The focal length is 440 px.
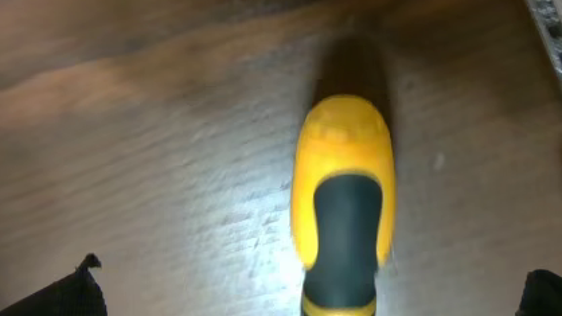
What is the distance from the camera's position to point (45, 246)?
0.17 meters

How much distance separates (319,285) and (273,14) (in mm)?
80

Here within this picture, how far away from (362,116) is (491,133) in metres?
0.05

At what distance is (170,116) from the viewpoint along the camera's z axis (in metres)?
0.14

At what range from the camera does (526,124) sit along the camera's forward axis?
0.425 ft

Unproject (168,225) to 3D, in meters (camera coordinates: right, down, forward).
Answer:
(-0.039, 0.023, 0.156)

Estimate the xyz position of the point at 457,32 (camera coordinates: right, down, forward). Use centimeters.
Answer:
(5.2, -3.7, 12.3)

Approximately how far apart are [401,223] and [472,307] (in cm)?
4.3

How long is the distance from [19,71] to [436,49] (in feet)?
0.43

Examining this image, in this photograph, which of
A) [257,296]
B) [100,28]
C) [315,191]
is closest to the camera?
[315,191]

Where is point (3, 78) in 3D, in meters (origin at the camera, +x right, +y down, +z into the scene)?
(-0.089, -0.026, 0.144)

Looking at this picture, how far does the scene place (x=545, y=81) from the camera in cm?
12.5

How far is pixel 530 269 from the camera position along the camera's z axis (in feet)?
0.48

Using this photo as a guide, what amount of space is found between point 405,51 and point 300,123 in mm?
39

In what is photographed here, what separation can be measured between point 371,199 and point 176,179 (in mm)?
69

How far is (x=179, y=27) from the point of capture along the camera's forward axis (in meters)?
0.13

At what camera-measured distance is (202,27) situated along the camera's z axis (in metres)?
0.13

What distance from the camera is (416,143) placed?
0.445 feet

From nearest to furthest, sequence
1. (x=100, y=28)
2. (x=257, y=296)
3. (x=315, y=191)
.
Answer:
(x=315, y=191), (x=100, y=28), (x=257, y=296)

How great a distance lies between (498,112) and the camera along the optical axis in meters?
0.13

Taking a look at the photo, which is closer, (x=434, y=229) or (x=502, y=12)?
(x=502, y=12)

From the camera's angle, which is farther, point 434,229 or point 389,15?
point 434,229
